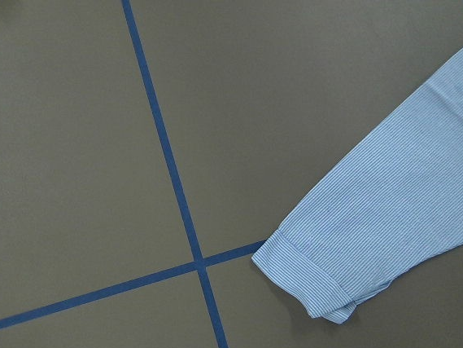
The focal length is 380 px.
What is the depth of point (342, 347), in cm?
39.5
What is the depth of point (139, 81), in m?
0.458
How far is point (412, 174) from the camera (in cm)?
42.2
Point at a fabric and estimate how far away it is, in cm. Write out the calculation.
Pixel: (390, 208)
Endpoints: (356, 146), (450, 248)
Size in pixels = sqrt((450 - 356)**2 + (248 - 146)**2) = 139 px
Real size ~ 14.8 cm
Distance = focal length * real size / size in pixels = 380 * 14.8 / 139 = 40.5 cm
